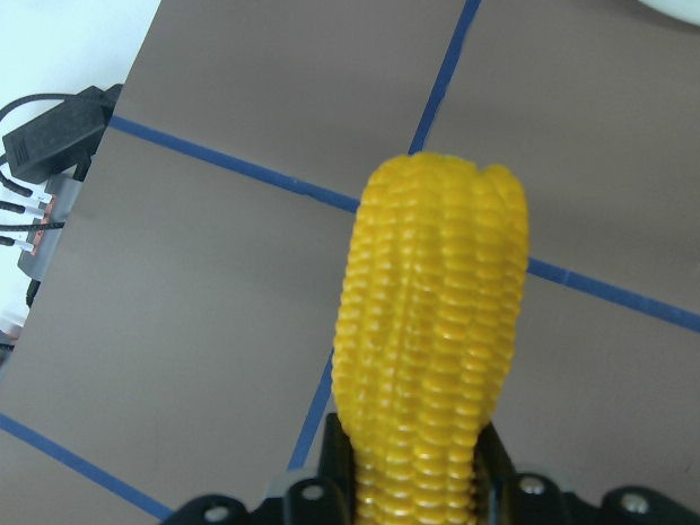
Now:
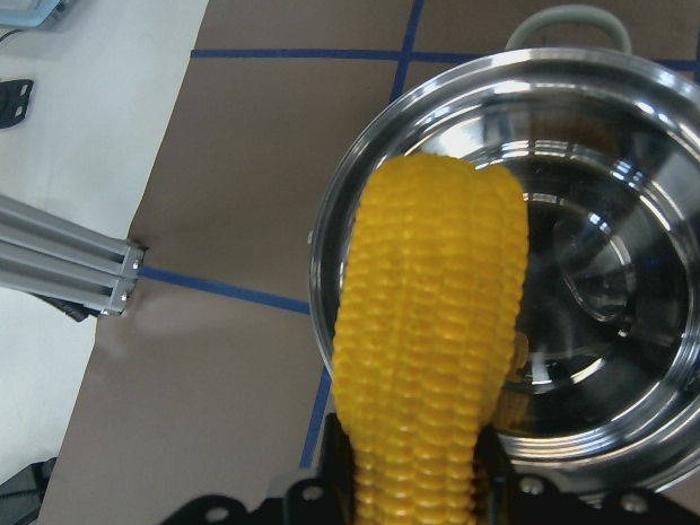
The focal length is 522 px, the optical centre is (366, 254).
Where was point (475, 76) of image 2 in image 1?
out of view
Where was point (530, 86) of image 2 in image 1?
out of view
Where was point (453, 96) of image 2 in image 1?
out of view
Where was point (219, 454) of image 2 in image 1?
[335, 59]
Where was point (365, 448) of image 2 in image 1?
moved
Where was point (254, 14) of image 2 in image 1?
out of view
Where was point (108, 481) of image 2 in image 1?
[193, 91]
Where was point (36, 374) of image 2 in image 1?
[84, 27]
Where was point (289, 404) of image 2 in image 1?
[426, 6]
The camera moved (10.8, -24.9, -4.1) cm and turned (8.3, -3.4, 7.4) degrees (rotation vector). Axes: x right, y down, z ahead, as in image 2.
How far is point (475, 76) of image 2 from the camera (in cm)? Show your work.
Same point in image 1: out of view, so can't triangulate
Estimated depth ≈ 31.3 cm
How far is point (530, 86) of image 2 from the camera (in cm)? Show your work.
Same point in image 1: out of view, so can't triangulate
Estimated depth ≈ 31.6 cm
